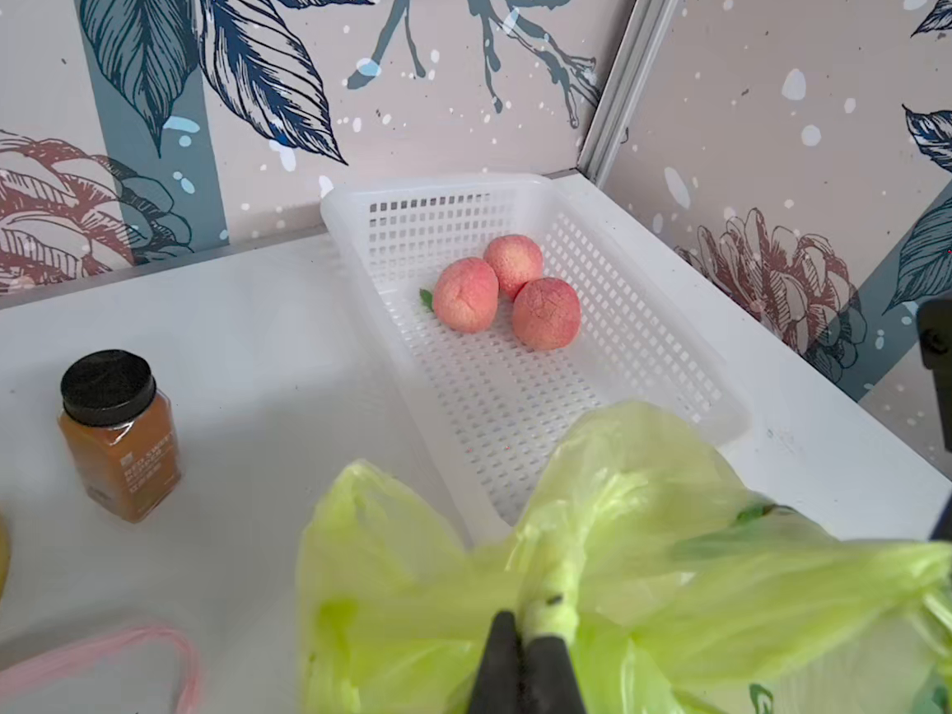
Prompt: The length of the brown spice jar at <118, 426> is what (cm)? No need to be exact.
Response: 11cm

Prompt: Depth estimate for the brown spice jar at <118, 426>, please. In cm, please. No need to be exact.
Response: 31cm

